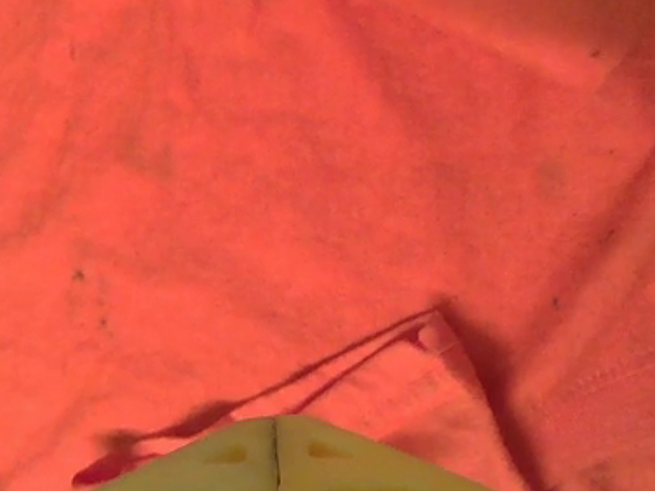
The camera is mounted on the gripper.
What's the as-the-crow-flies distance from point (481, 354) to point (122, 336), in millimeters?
roughly 124 millimeters
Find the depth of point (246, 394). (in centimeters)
roughly 22.8 centimeters
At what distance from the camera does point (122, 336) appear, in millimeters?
roughly 241 millimeters
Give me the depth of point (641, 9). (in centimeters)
roughly 14.8 centimeters
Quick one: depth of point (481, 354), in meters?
roughly 0.195 meters
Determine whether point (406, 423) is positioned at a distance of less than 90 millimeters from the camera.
no
